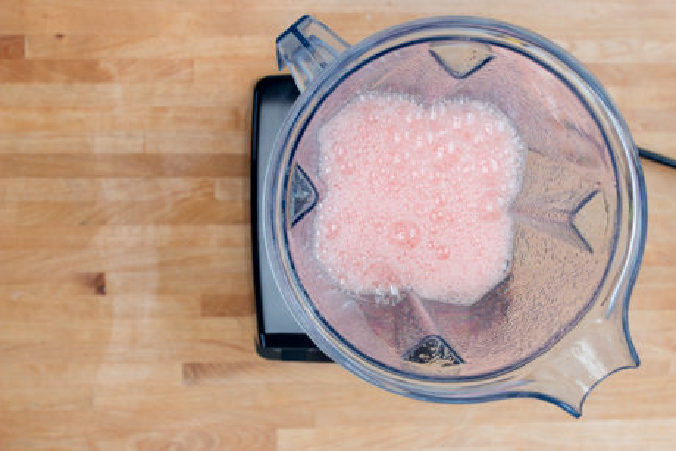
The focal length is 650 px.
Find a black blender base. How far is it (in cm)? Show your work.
Position in the image: (266, 290)
Opposite edges: (263, 78), (284, 360)
Size in pixels = sqrt((284 - 263)^2 + (360 - 78)^2) = 283 px
Actual size ≈ 18.2 cm
Depth = focal length * actual size / size in pixels = 650 * 18.2 / 283 = 41.8 cm
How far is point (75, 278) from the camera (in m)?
0.47
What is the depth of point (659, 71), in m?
0.46
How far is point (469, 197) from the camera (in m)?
0.35
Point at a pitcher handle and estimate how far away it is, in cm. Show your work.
Position in the image: (307, 49)
Opposite edges: (279, 69), (329, 30)
Size in pixels = sqrt((329 - 279)^2 + (69 - 30)^2) = 63 px
Actual size ≈ 3.3 cm
Depth = focal length * actual size / size in pixels = 650 * 3.3 / 63 = 34.0 cm
